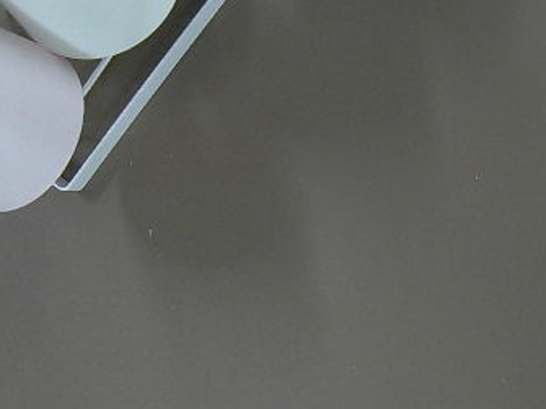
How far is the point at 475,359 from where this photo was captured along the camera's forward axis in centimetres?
36.7

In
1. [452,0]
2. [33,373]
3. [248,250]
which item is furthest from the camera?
[33,373]

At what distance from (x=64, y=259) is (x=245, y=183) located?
0.111 metres

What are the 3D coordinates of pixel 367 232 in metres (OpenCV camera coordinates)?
(0.048, 0.014, 0.382)

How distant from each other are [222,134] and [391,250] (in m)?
0.107

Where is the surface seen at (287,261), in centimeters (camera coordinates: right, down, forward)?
(0.8, 3.0, 39.4)

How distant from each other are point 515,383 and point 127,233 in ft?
0.714

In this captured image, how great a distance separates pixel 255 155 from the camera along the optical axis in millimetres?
399

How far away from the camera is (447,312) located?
371mm

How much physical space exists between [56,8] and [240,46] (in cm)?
11.9

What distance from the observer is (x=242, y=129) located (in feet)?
1.314

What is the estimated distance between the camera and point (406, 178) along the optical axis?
37.7 centimetres

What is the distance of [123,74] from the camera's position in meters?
0.417

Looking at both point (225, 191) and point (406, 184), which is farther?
point (225, 191)

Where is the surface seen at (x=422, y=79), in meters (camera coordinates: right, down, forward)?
(0.074, -0.062, 0.375)

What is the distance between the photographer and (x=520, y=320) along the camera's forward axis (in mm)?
361

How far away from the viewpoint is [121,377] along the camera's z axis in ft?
1.376

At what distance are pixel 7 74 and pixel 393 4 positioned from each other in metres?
0.183

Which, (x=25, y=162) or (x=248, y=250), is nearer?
(x=25, y=162)

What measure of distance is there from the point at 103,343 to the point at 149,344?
0.026m

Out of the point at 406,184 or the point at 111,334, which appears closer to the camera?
the point at 406,184

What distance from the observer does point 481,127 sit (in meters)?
0.366

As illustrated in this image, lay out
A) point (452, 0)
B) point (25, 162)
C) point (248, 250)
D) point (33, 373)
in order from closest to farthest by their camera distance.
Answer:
point (25, 162) → point (452, 0) → point (248, 250) → point (33, 373)
